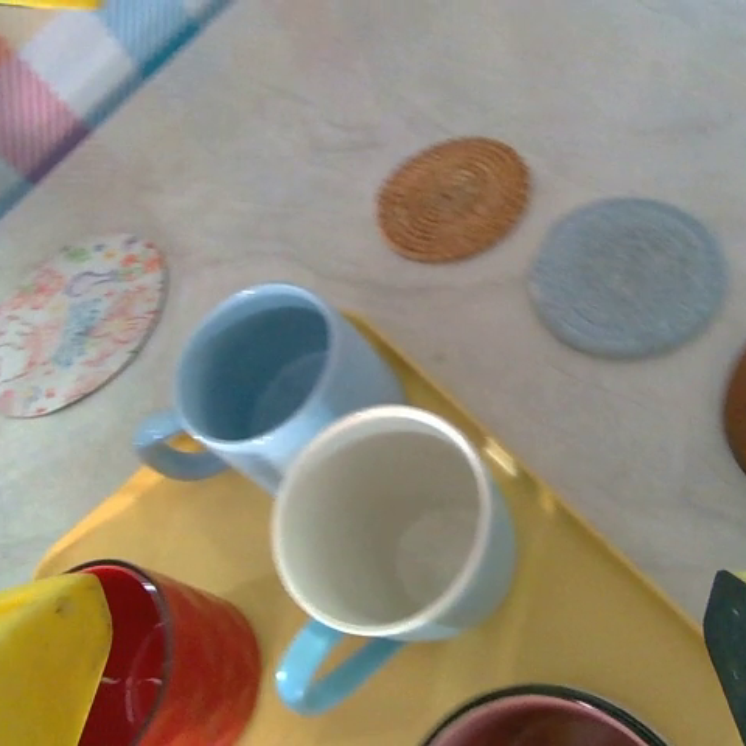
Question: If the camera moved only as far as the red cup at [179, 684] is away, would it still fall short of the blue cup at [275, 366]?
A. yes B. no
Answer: A

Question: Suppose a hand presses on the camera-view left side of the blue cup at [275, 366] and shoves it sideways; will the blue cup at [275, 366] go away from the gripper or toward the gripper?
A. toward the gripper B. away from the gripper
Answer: A

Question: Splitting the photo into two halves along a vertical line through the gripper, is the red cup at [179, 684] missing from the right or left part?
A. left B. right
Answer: B

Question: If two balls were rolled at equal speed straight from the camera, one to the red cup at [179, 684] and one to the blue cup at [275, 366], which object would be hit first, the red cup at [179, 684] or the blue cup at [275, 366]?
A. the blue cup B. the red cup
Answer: B

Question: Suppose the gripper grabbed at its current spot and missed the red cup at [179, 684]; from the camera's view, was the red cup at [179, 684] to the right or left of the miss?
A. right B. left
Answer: B

